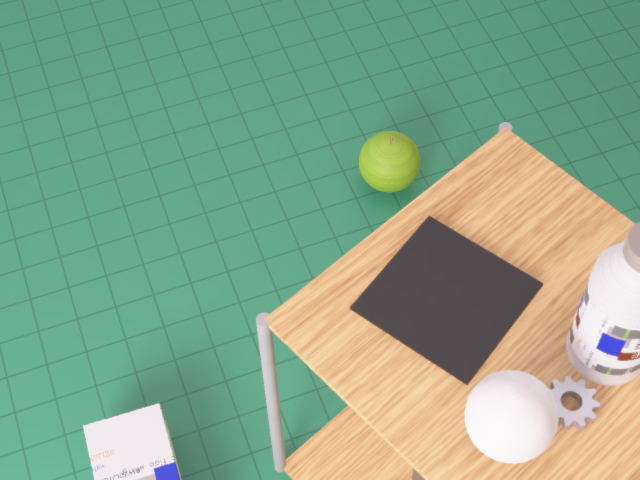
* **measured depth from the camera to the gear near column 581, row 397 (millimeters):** 681
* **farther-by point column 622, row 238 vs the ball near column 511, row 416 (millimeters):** 134
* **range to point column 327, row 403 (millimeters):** 982
